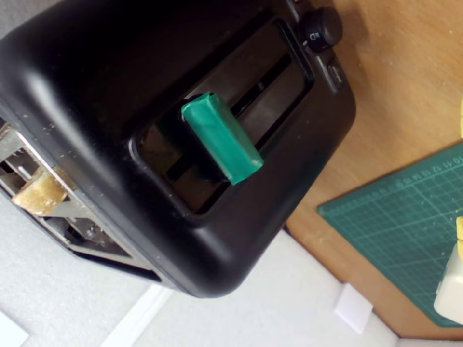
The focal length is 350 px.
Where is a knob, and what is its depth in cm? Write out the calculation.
Pixel: (322, 23)
Edges: (302, 38), (340, 19)
Apparent size = sqrt((340 - 302)**2 + (38 - 19)**2) = 42 px
Physical size ~ 3.9 cm
Distance from the camera = focal length * physical size / apparent size = 350 * 3.9 / 42 = 32.5 cm
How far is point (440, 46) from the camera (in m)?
0.342
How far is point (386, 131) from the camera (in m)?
0.445
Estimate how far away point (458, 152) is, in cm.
40.8
